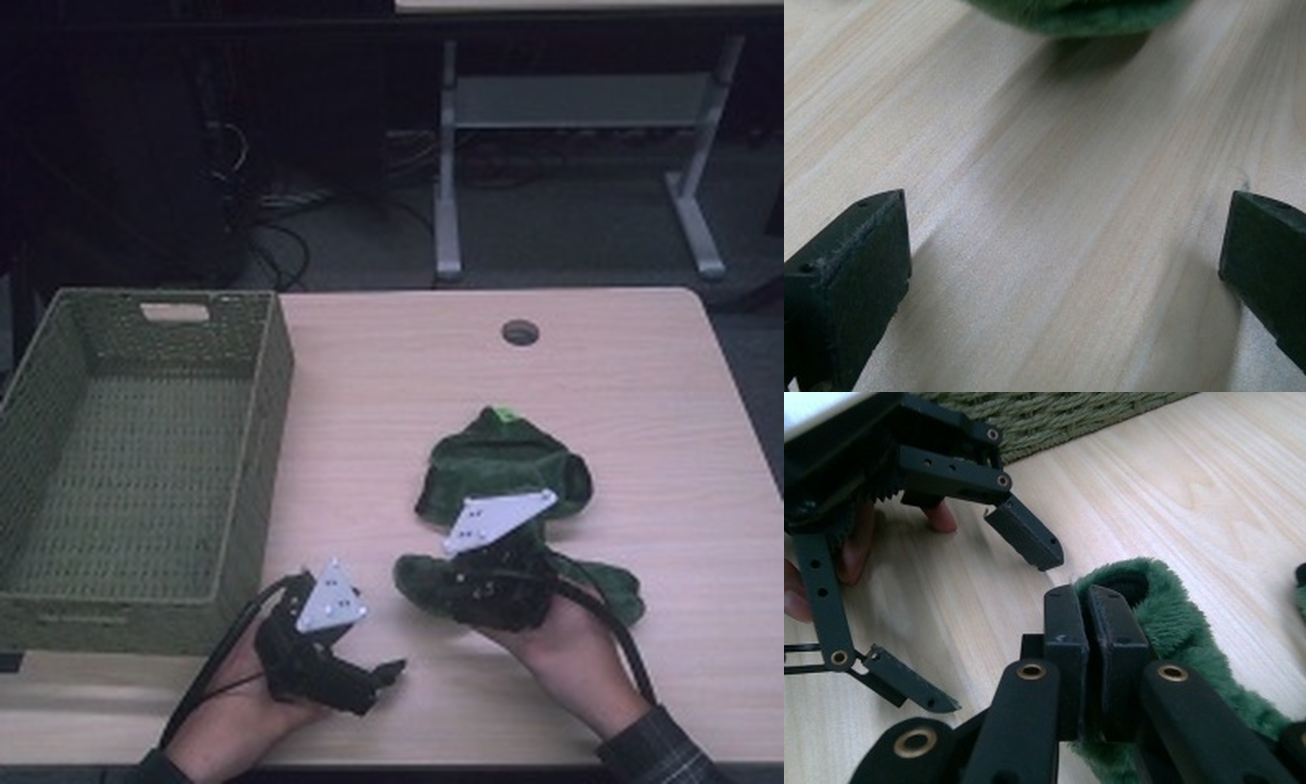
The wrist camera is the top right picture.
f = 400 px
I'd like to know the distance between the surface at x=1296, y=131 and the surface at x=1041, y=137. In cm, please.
About 8.0 centimetres.
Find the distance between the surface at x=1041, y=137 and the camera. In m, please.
The surface at x=1041, y=137 sits about 0.122 metres away.
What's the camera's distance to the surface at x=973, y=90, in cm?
The camera is 12.9 centimetres from the surface at x=973, y=90.
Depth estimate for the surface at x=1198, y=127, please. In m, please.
It's 0.126 metres away.
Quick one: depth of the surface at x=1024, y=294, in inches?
3.9 inches, roughly.
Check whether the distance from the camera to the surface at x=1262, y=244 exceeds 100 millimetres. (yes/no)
no
